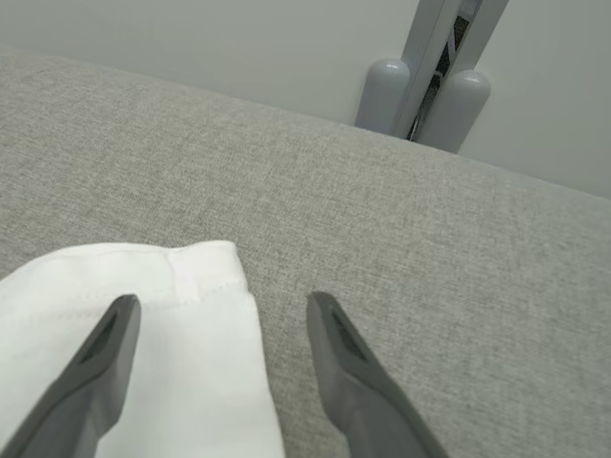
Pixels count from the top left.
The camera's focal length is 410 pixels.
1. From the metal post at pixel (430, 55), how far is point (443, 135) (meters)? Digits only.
0.078
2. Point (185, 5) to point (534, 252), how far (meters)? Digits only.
0.414
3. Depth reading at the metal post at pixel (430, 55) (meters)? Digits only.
0.410
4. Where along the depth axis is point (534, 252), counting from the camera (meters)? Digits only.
0.150
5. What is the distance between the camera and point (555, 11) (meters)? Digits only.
0.367
